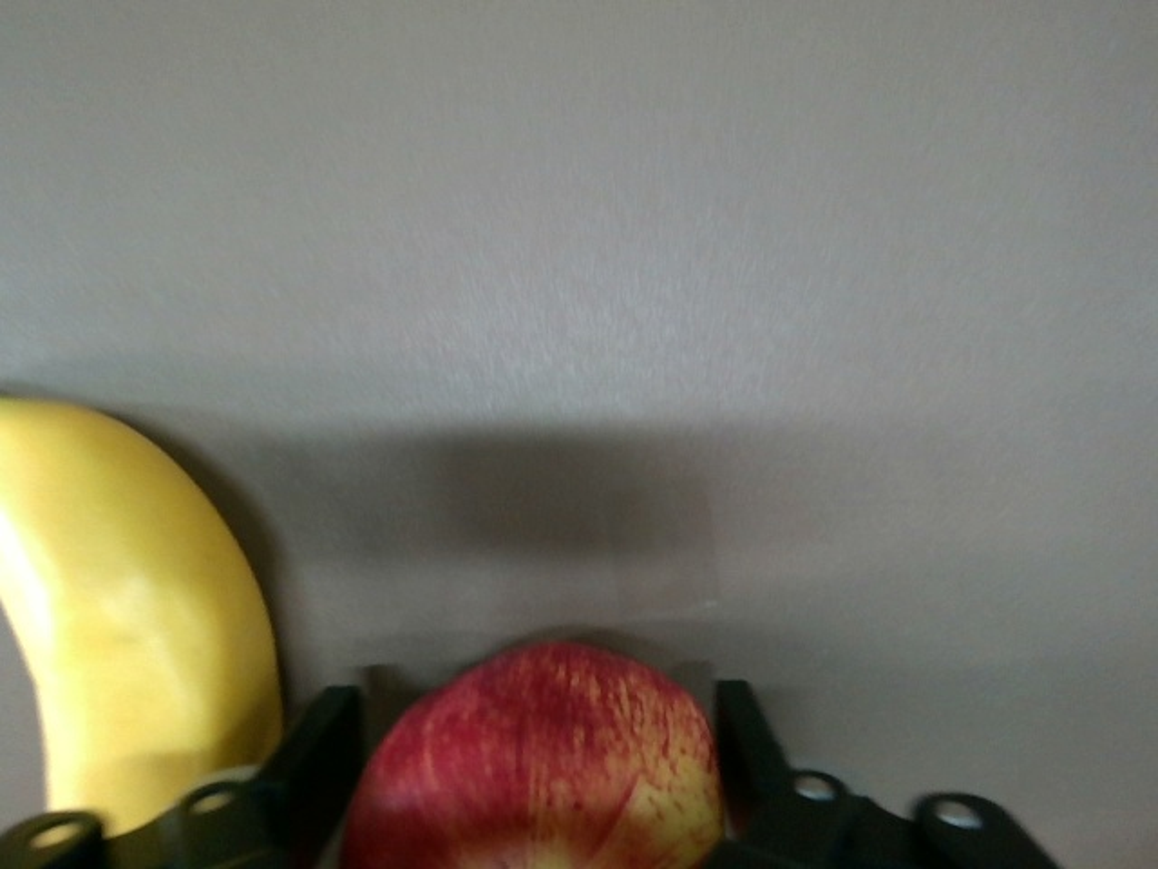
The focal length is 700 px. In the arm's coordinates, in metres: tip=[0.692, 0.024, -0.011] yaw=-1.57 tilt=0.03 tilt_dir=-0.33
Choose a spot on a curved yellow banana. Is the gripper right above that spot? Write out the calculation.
Curved yellow banana: at (134, 607)
Where the gripper would land: (540, 707)
Gap right in the image ≈ -0.076 m
Gap up in the image ≈ 0.034 m
Image right, in the arm's axes = (cos(yaw), sin(yaw)) = (cos(-1.57), sin(-1.57)) = (0.001, -1.000)
Image up, in the arm's axes = (-sin(yaw), cos(yaw)) = (1.000, 0.001)
Move = gap right · image right + gap up · image up = -0.076 · (0.001, -1.000) + 0.034 · (1.000, 0.001) = (0.034, 0.076) m
Target = tip + move = (0.692, 0.024) + (0.034, 0.076) = (0.726, 0.100) m
Distance to move = √(0.034² + 0.076²) = 0.083 m
Lined up (within 0.02 m)? 0.083 ≥ 0.02, so no
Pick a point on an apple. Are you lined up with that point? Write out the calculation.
Apple: at (561, 755)
Where the gripper would land: (540, 707)
Gap right in the image ≈ 0.006 m
Gap up in the image ≈ 0.013 m, after correcting for the viewing angle (in raw pixels, the point is below the landing spot)
Image right, in the arm's axes = (cos(yaw), sin(yaw)) = (cos(-1.57), sin(-1.57)) = (0.001, -1.000)
Image up, in the arm's axes = (-sin(yaw), cos(yaw)) = (1.000, 0.001)
Move = gap right · image right + gap up · image up = 0.006 · (0.001, -1.000) + 0.013 · (1.000, 0.001) = (0.013, -0.006) m
Target = tip + move = (0.692, 0.024) + (0.013, -0.006) = (0.705, 0.018) m
Distance to move = √(0.013² + (-0.006)²) = 0.014 m
Lined up (within 0.02 m)? 0.014 < 0.02, so yes
